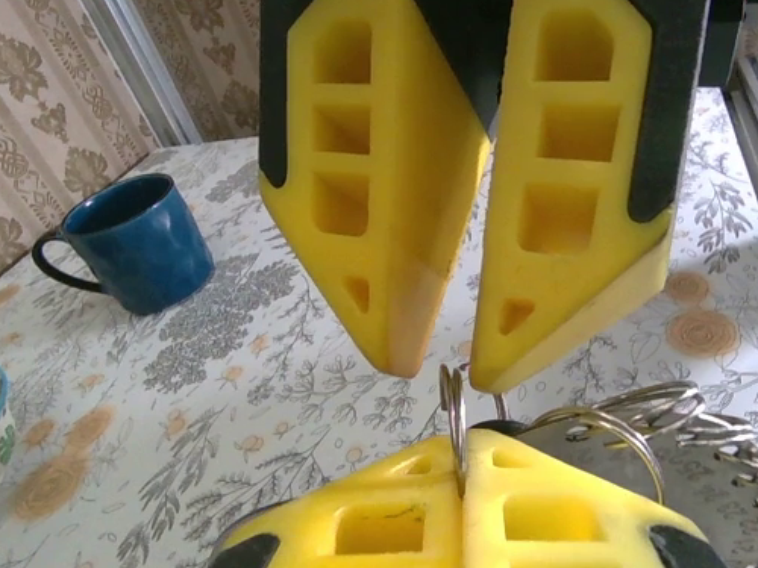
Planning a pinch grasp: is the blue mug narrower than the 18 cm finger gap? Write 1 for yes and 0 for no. 1
